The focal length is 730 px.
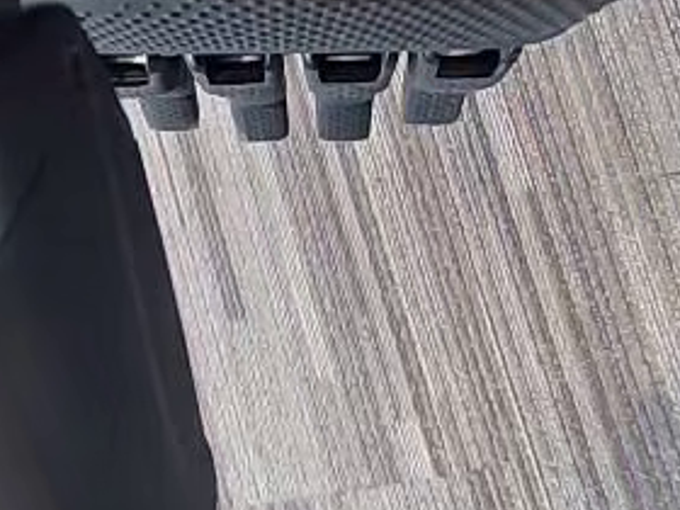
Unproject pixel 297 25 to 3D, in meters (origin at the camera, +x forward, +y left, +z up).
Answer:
(0.081, 0.005, 0.026)

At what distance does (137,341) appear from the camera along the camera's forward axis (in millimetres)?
68

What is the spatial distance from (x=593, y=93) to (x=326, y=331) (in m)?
0.287

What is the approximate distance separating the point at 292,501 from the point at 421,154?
33.1 centimetres

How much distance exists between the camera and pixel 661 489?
573mm

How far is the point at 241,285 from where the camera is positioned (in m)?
0.674

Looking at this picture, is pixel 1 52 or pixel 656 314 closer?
pixel 1 52

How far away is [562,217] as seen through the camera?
58.2 centimetres

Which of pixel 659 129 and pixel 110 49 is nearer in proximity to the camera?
pixel 110 49

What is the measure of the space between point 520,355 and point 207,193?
31.1cm

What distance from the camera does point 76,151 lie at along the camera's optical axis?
5.9cm

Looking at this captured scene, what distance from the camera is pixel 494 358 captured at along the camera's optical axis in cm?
60.4

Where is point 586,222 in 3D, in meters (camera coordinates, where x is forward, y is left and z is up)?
(0.576, -0.185, 0.025)

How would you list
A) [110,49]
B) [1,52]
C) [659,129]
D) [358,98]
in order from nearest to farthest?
[1,52], [110,49], [358,98], [659,129]

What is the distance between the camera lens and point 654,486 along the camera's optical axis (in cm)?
57.5

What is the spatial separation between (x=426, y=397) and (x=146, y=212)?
57.0 cm

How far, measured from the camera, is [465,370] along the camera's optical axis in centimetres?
61.2

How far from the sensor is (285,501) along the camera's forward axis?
672mm

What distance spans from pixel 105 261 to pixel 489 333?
1.847 feet

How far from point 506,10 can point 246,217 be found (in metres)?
0.597

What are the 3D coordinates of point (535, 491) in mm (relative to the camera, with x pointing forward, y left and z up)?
(601, -152, -186)

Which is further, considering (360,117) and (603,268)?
(603,268)

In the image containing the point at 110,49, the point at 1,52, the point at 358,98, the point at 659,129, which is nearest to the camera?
the point at 1,52
